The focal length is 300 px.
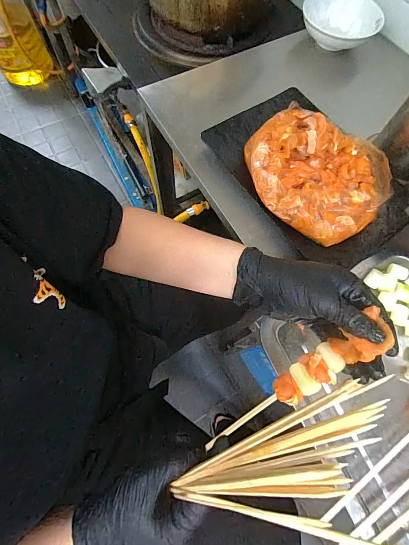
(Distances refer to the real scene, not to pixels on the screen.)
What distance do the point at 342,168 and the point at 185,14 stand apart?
0.482m

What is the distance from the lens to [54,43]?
1279mm

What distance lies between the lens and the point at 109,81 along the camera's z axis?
0.666 m

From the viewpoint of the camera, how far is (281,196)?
0.403m

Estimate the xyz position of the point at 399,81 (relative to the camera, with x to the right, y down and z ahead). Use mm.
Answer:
(434, -426, 605)

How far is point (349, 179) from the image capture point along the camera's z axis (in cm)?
42.1

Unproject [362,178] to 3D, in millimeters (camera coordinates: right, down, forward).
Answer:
(227, -137, 413)

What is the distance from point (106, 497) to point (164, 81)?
60.9 cm

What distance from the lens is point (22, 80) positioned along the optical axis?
1.426m

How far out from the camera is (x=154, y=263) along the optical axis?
1.266 ft

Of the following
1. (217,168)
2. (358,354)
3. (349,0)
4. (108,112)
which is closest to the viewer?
(358,354)

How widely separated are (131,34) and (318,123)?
561 mm

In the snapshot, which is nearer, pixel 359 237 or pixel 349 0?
pixel 359 237

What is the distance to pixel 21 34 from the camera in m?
1.334

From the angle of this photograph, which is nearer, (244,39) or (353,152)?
(353,152)

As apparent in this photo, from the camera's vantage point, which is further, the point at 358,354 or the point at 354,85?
the point at 354,85

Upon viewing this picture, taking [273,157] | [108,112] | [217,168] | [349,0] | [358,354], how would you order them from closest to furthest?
[358,354]
[273,157]
[217,168]
[349,0]
[108,112]

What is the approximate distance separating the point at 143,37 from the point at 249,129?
1.444 feet

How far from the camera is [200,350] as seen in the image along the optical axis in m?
1.135

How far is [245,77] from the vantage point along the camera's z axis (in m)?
0.615

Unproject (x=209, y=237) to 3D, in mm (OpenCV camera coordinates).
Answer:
(6, -45, 365)

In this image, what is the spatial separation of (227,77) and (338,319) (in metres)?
0.569

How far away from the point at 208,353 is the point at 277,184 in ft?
2.745
